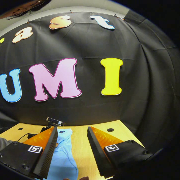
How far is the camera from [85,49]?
0.501 m

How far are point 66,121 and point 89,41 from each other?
2.417 ft

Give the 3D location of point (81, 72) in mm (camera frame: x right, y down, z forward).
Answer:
(-53, -131, 527)

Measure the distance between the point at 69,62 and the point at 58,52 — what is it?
0.405 ft

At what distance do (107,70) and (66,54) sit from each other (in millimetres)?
313

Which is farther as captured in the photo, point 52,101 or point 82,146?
point 52,101

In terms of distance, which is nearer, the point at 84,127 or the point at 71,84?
the point at 71,84

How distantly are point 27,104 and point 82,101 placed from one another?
1.499ft

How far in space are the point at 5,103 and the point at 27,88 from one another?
0.339 m

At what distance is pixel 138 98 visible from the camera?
25.13 inches

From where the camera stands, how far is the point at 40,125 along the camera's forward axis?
0.584 m

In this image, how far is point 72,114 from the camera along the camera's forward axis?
23.00 inches

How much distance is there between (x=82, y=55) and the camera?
1.665ft

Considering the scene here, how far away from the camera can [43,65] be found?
1.511 feet

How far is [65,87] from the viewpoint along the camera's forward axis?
1.707 feet

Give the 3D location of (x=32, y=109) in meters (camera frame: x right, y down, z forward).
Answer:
(-0.464, 0.183, 0.510)

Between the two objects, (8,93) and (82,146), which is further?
(8,93)

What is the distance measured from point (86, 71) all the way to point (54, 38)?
0.388m

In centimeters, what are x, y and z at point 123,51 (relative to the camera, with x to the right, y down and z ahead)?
(29.2, -34.7, 54.8)

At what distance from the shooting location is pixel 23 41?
38.7 centimetres

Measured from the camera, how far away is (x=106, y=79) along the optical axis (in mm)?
560
